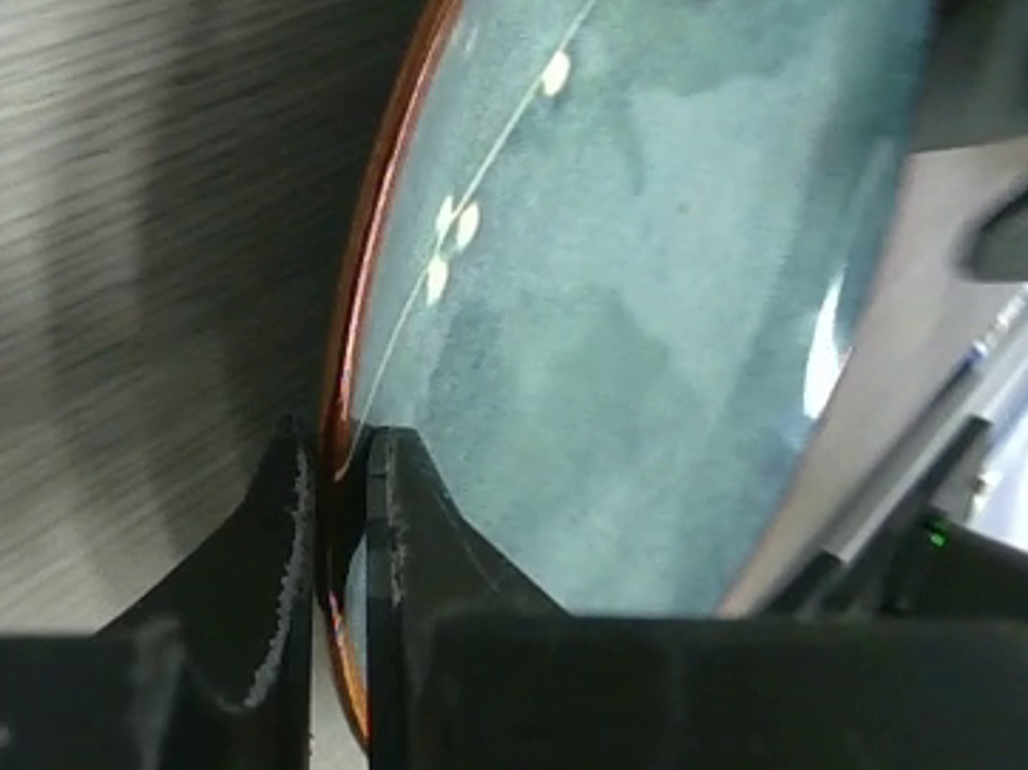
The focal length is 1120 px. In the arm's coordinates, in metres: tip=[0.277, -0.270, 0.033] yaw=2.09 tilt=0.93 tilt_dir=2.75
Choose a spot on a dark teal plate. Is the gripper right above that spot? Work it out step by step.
Dark teal plate: at (629, 208)
Spot straight below the gripper: (243, 395)
Gap right in the picture ~ 0.088 m
Gap up in the picture ~ 0.012 m
Picture right, in the arm's axes = (cos(yaw), sin(yaw)) = (cos(2.09), sin(2.09)) = (-0.496, 0.868)
Picture up, in the arm's axes = (-sin(yaw), cos(yaw)) = (-0.868, -0.496)
Move = gap right * picture right + gap up * picture up = 0.088 * (-0.496, 0.868) + 0.012 * (-0.868, -0.496) = (-0.054, 0.070) m
New position = tip + move = (0.277, -0.270) + (-0.054, 0.070) = (0.223, -0.200) m
Length of the move = sqrt((-0.054)**2 + 0.070**2) = 0.088 m
Lined up (within 0.02 m)? 0.088 >= 0.02, so no
